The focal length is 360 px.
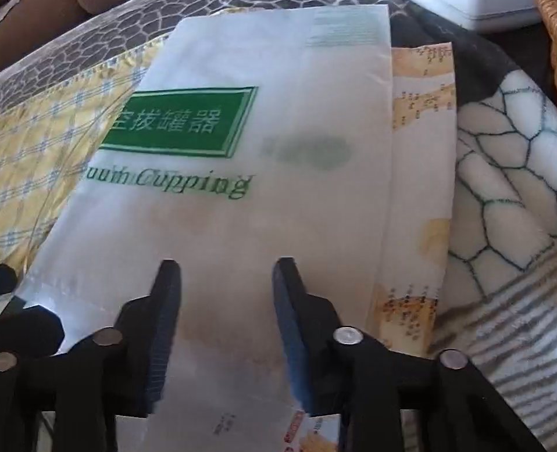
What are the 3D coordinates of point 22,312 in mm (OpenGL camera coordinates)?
(-85, -33, -97)

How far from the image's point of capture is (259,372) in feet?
0.372

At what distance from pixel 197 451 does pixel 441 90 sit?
0.609 feet

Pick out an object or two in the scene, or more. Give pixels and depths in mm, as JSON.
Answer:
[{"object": "frosted white bag", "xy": [264, 197], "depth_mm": 152}]

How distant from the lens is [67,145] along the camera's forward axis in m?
0.231

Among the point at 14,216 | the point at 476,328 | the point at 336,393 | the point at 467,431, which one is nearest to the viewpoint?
the point at 467,431

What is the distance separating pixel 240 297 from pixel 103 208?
9.6 centimetres

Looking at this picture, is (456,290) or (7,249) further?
(7,249)

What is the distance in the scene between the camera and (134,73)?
0.262 m

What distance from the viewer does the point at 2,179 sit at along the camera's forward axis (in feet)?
0.762

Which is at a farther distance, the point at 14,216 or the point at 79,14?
the point at 79,14

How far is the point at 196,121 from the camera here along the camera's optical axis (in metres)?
0.191

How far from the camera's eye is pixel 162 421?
0.110 m

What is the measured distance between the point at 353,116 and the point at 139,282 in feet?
0.404

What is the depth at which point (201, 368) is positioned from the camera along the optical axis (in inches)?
4.65

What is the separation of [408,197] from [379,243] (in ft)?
0.075

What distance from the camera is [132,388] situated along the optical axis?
67 mm

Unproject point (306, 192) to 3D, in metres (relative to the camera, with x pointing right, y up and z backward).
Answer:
(0.011, 0.014, -0.148)
